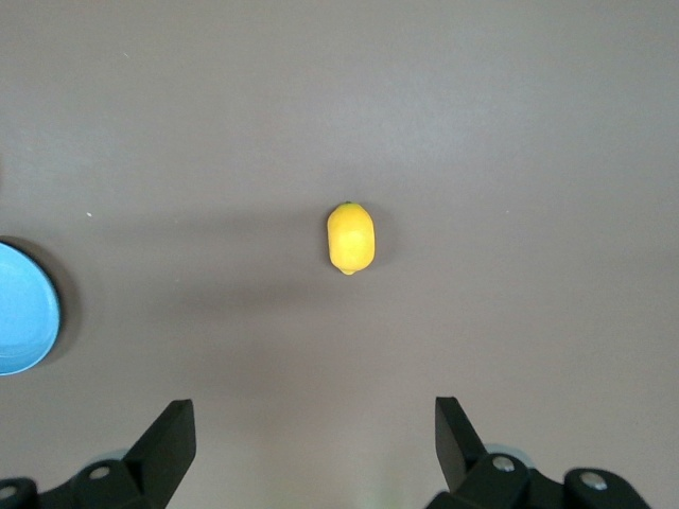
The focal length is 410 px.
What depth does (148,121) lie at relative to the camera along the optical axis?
518mm

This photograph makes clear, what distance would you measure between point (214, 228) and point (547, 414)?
54.9 centimetres

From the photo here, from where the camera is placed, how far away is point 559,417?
603 mm

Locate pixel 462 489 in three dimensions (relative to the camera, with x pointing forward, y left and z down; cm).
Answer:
(9.4, -2.8, 5.4)

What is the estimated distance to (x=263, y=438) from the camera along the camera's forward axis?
0.619m

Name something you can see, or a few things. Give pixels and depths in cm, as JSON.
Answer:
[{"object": "lemon", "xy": [351, 238], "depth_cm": 49.4}]

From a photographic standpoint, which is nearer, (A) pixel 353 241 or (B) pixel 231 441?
(A) pixel 353 241

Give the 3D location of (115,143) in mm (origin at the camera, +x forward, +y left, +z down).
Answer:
(525, 293, -145)

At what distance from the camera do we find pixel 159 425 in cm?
12.8

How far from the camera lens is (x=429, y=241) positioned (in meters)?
0.547

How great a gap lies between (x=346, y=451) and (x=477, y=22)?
2.008ft

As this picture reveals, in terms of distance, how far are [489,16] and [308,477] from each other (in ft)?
2.254

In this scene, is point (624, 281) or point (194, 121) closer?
point (194, 121)

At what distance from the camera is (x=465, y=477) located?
110mm

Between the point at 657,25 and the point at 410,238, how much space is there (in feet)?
1.253

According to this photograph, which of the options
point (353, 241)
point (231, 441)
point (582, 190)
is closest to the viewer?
point (353, 241)

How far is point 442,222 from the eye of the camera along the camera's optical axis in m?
0.541

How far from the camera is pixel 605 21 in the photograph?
1.586 feet
